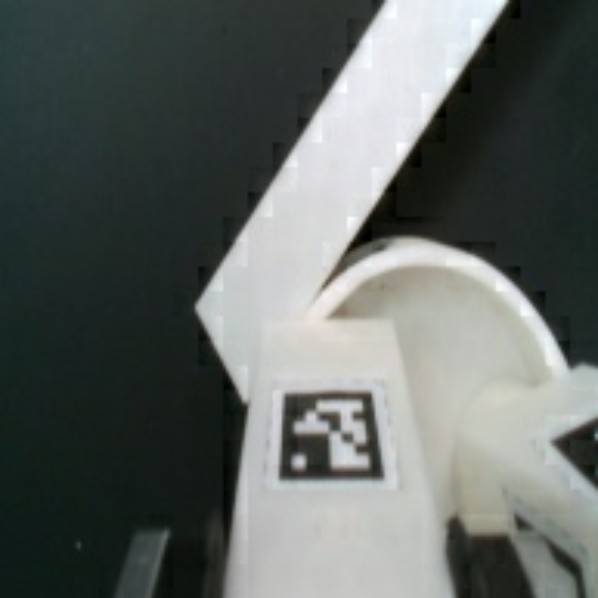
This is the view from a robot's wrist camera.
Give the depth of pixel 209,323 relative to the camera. ~13.2 centimetres
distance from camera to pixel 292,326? ~12.9 centimetres
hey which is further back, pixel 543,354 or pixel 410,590 pixel 543,354
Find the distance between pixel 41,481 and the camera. ~16.8 centimetres
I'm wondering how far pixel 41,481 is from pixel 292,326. ~10.0 centimetres
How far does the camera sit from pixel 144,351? ~16.5 centimetres
